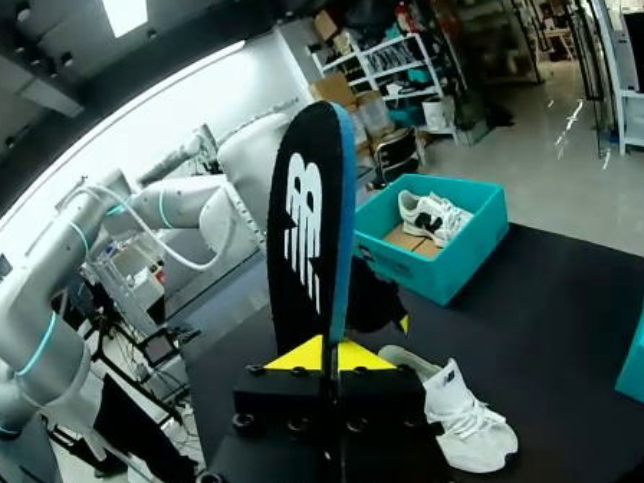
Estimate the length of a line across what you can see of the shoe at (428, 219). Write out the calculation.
Real span ≈ 11.9 cm
Edge pixels: (422, 235), (438, 196)
Span in the image = √((438 - 422)² + (235 - 196)²) = 42 px
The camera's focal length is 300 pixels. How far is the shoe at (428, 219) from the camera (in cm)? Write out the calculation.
Depth = focal length × real span / span in the image = 300 × 11.9 / 42 = 85.0 cm
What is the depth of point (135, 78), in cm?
347.6
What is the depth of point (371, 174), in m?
1.598
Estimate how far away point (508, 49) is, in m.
3.891
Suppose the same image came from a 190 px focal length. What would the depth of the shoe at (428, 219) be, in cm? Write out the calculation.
Depth = focal length × real span / span in the image = 190 × 11.9 / 42 = 53.8 cm
